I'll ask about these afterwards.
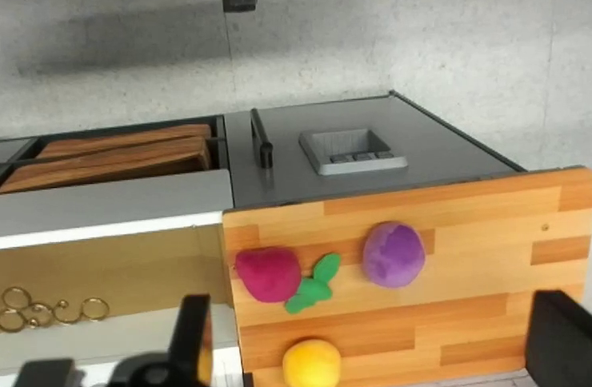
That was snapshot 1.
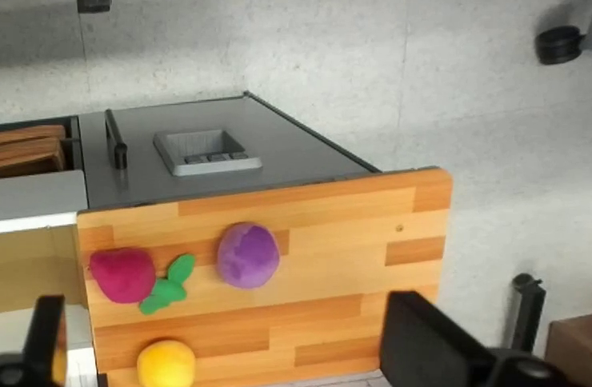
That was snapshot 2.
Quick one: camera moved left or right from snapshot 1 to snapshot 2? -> right
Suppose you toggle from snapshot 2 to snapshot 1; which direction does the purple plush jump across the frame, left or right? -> right
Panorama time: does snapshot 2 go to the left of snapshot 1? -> no
